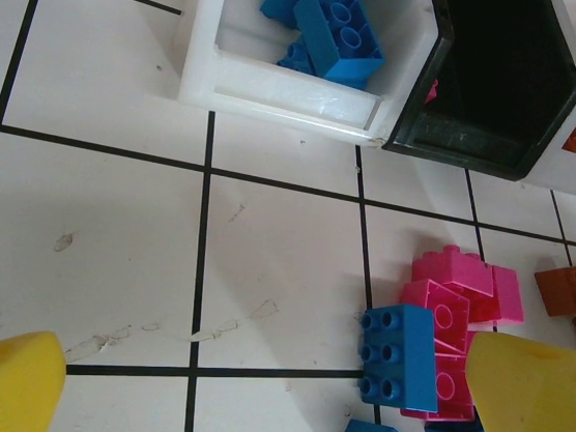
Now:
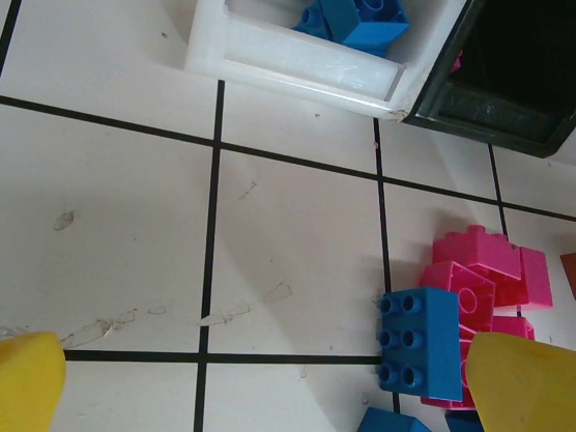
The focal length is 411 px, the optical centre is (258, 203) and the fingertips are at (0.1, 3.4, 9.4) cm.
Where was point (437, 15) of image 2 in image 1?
[410, 52]
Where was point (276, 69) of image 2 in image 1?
[262, 101]
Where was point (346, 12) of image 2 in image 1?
[327, 49]
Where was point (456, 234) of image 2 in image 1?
[433, 254]
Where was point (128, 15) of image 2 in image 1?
[126, 49]
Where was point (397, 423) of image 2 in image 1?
out of view
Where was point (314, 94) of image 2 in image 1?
[298, 124]
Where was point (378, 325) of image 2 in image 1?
[359, 340]
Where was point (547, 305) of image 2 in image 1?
[518, 320]
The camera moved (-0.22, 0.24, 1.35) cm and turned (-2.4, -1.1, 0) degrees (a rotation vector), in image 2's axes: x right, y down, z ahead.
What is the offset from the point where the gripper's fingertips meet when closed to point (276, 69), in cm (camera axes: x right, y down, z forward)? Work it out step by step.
In image 1: (262, 101)
Lens distortion: small, but there's too little parallax to triangulate reliably
Depth ≈ 19.0 cm
Right of the camera = (x − centre x) × depth / focal length = (276 − 258) × 19.0 / 411 = 0.8 cm
Down from the camera = (y − centre y) × depth / focal length = (69 − 203) × 19.0 / 411 = -6.2 cm
From the fingertips = (right, down, depth) − fingertips = (0.8, -6.2, 19.0) − (0.1, 3.4, 9.4) = (0.7, -9.6, 9.6) cm
Between the fingers? no
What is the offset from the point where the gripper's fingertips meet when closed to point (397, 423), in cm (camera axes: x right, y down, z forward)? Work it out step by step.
In image 1: out of view, so can't triangulate
Depth ≈ 17.4 cm
Right of the camera = (x − centre x) × depth / focal length = (397 − 258) × 17.4 / 411 = 5.9 cm
Down from the camera = (y − centre y) × depth / focal length = (423 − 203) × 17.4 / 411 = 9.3 cm
From the fingertips = (right, down, depth) − fingertips = (5.9, 9.3, 17.4) − (0.1, 3.4, 9.4) = (5.8, 5.9, 8.0) cm
Between the fingers? no
